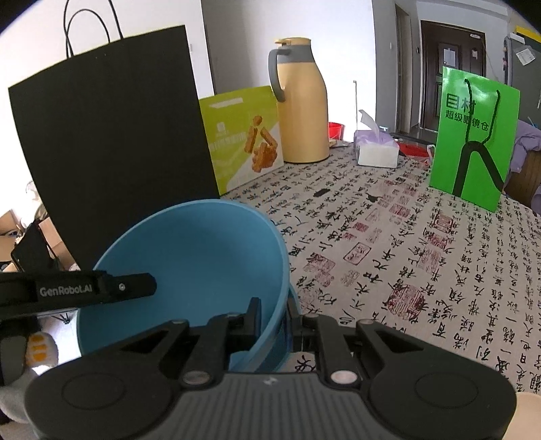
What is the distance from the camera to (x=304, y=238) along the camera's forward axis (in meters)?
0.387

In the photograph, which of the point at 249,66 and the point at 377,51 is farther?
the point at 249,66

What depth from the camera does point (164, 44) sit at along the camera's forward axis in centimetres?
24.5

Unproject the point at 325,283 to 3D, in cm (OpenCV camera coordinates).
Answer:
(6.9, 5.0, 31.3)

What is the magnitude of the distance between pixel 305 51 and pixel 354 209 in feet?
1.321

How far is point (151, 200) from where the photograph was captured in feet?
1.128

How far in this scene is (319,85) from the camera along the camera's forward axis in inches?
20.19

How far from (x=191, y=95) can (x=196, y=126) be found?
2.04 inches

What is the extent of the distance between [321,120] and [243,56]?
3.700 metres

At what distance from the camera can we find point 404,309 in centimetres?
26.4

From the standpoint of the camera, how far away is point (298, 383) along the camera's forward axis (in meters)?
0.055

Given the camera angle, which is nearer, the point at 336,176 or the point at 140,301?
the point at 140,301

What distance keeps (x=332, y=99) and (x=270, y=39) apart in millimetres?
1300

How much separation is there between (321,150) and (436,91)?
15.542 ft

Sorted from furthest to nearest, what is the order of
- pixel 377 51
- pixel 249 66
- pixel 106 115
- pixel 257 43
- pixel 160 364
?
pixel 249 66
pixel 257 43
pixel 377 51
pixel 106 115
pixel 160 364

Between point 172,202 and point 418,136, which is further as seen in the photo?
point 418,136

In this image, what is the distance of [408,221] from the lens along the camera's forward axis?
39.5 centimetres

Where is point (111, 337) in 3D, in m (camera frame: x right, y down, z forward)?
(-0.111, 0.065, 0.140)

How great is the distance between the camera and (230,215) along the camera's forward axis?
17.6cm

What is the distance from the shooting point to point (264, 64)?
298.6cm

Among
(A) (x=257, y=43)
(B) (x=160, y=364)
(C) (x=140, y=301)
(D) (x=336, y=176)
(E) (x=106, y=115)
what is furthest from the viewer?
(A) (x=257, y=43)

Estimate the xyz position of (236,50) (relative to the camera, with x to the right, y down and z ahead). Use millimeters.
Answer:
(-546, -3080, 3100)

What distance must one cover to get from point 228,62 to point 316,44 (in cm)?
172.8
